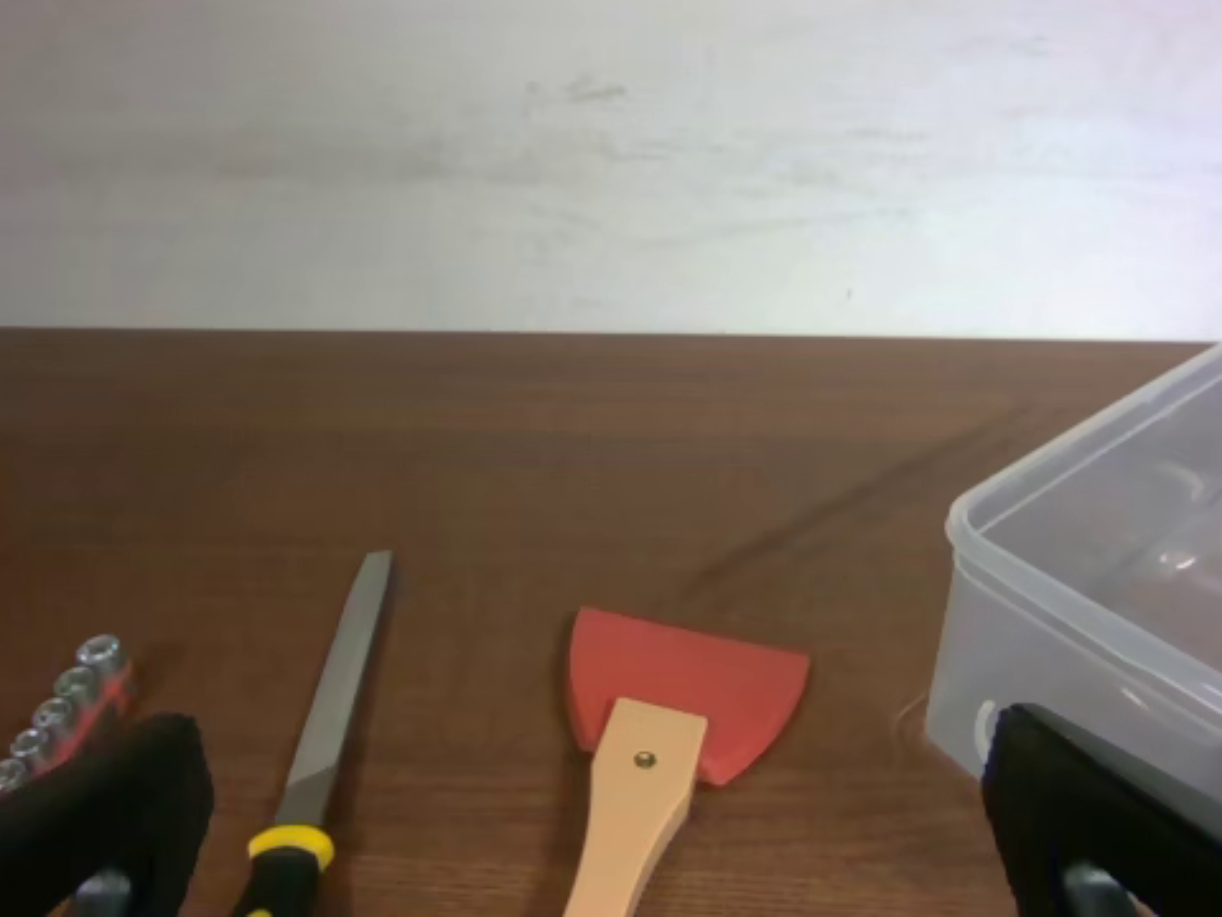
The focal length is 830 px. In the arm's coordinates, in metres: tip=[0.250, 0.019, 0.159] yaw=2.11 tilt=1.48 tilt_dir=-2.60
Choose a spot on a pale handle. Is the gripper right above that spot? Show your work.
Pale handle: pixel (642, 773)
Going straight down, the gripper lands: below the picture
Offset right in the picture ≈ 0.013 m
Offset up in the picture ≈ 0.118 m
Picture right, in the arm's axes = (cos(yaw), sin(yaw)) = (cos(2.11), sin(2.11)) = (-0.513, 0.858)
Picture up, in the arm's axes = (-sin(yaw), cos(yaw)) = (-0.858, -0.513)
Move = offset right * picture right + offset up * picture up = 0.013 * (-0.513, 0.858) + 0.118 * (-0.858, -0.513) = (-0.108, -0.049) m
Goal = tip + move = (0.250, 0.019) + (-0.108, -0.049) = (0.142, -0.030) m
Distance to move = sqrt((-0.108)^2 + (-0.049)^2) = 0.119 m
Lined up (within 0.02 m)? 0.119 >= 0.02, so no
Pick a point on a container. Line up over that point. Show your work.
Container: pixel (1179, 607)
Going straight down, the gripper lands: below the picture
Offset right in the picture ≈ 0.256 m
Offset up in the picture ≈ 0.215 m
Picture right, in the arm's axes = (cos(yaw), sin(yaw)) = (cos(2.11), sin(2.11)) = (-0.513, 0.858)
Picture up, in the arm's axes = (-sin(yaw), cos(yaw)) = (-0.858, -0.513)
Move = offset right * picture right + offset up * picture up = 0.256 * (-0.513, 0.858) + 0.215 * (-0.858, -0.513) = (-0.316, 0.109) m
Goal = tip + move = (0.250, 0.019) + (-0.316, 0.109) = (-0.066, 0.128) m
Distance to move = sqrt((-0.316)^2 + 0.109^2) = 0.334 m
Lined up before moving (within 0.02 m)? 0.334 >= 0.02, so no
